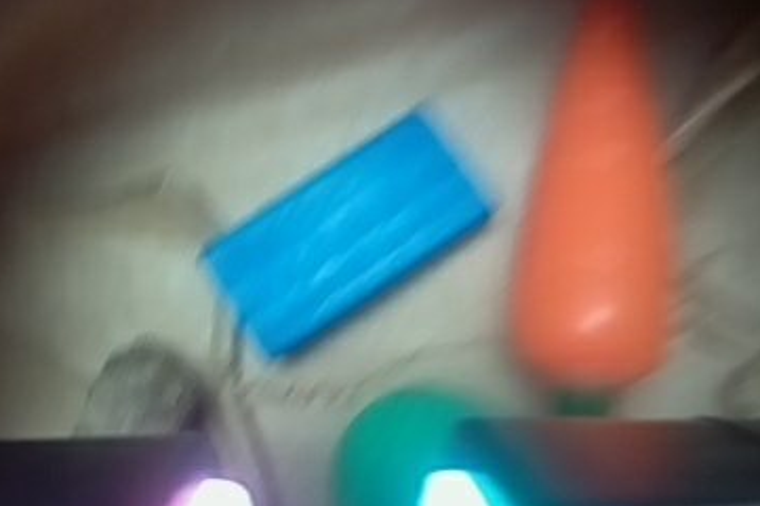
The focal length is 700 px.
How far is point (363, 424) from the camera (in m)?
0.141
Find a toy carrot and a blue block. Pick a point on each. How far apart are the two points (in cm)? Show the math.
Toy carrot: at (598, 195), depth ≈ 13.8 cm
Blue block: at (348, 230), depth ≈ 15.4 cm
Difference in the image plane ≈ 4.9 cm
Depth difference = 15.4 − 13.8 = 1.6 cm
Distance = √(difference in the image plane² + depth difference²) = √(4.9² + 1.6²) = 5.2 cm
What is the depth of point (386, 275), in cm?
15.2
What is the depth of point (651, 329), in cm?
13.1
